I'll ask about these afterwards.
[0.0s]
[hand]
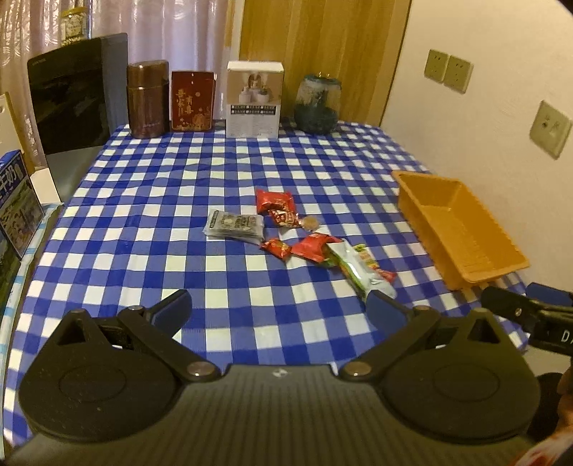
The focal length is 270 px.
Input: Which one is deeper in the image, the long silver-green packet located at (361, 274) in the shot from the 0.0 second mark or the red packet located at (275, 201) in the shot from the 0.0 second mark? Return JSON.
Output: {"result": "red packet"}
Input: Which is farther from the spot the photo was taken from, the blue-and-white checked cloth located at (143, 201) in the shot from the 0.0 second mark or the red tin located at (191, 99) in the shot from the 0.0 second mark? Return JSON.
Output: {"result": "red tin"}
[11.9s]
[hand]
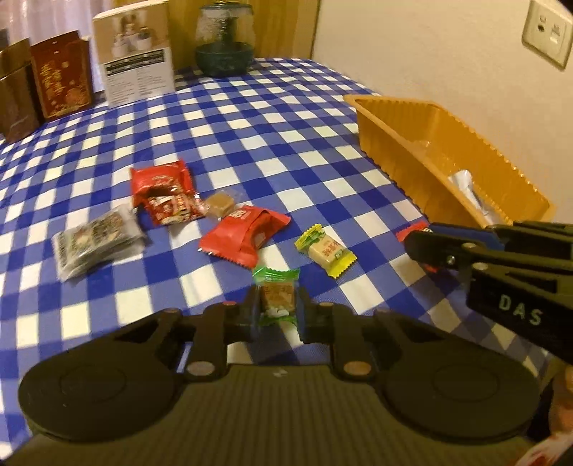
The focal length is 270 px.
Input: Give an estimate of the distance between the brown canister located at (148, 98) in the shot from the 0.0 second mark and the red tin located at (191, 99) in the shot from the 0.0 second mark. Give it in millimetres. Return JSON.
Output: {"result_mm": 111}
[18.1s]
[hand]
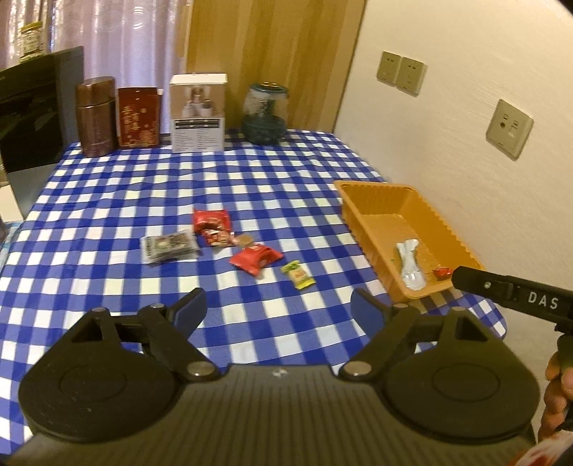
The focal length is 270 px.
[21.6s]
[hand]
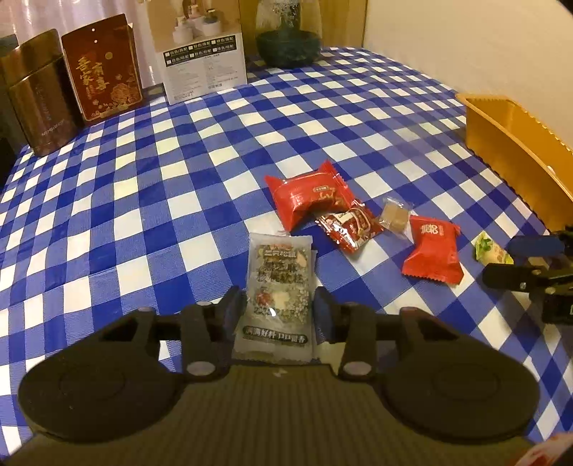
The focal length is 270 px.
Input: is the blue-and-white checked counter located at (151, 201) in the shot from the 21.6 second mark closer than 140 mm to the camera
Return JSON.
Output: {"result": false}
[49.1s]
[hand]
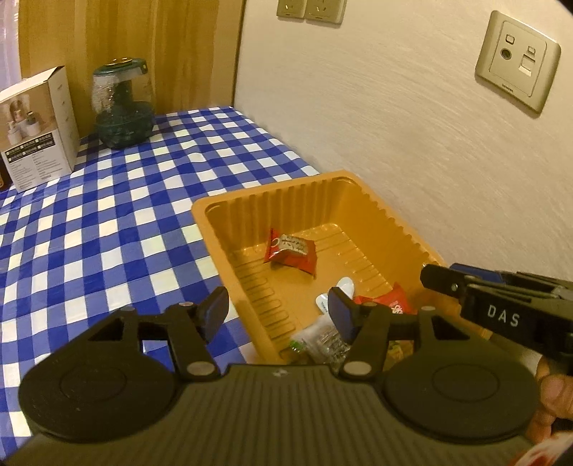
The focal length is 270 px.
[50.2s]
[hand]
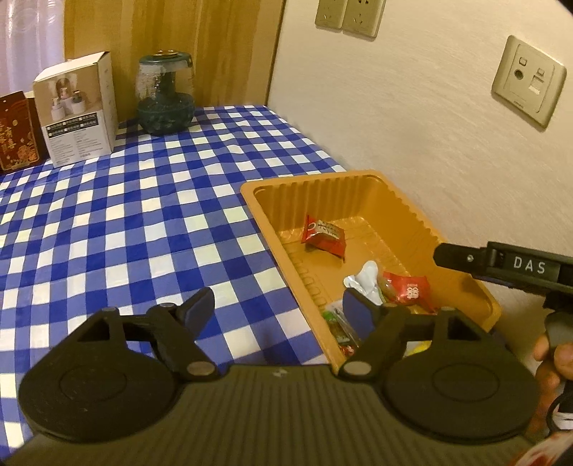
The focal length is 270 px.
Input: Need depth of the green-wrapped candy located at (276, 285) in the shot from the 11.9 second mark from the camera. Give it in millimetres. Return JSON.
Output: {"result_mm": 146}
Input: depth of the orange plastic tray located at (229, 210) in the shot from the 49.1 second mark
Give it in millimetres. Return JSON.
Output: {"result_mm": 276}
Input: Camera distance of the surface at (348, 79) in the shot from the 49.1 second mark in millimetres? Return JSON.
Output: {"result_mm": 343}
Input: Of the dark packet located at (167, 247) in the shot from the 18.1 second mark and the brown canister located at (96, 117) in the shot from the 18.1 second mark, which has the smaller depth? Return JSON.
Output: {"result": "dark packet"}
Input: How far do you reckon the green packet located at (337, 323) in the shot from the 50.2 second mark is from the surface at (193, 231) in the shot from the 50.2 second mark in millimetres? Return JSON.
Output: {"result_mm": 203}
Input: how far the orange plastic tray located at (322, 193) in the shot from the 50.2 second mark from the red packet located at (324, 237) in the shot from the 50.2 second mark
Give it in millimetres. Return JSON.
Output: {"result_mm": 62}
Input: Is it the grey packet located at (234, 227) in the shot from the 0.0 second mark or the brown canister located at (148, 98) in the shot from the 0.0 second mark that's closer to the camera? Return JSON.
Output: {"result": "grey packet"}
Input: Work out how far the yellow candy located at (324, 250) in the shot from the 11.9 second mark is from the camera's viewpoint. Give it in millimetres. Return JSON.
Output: {"result_mm": 208}
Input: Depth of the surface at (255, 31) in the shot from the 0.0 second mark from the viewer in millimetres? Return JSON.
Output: {"result_mm": 579}
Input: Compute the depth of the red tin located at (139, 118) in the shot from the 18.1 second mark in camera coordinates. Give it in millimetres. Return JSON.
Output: {"result_mm": 561}
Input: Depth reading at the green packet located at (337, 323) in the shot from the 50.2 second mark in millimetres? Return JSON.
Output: {"result_mm": 242}
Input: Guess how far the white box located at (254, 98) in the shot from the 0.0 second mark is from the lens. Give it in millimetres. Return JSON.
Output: {"result_mm": 588}
